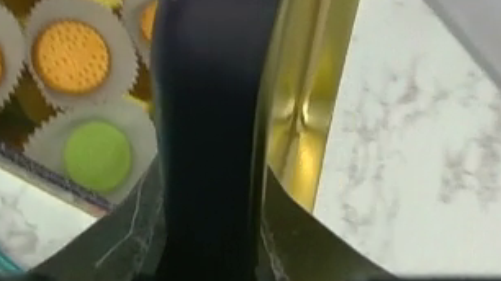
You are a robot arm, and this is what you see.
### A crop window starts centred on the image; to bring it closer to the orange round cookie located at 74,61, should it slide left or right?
left

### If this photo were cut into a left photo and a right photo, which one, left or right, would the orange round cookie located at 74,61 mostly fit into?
left

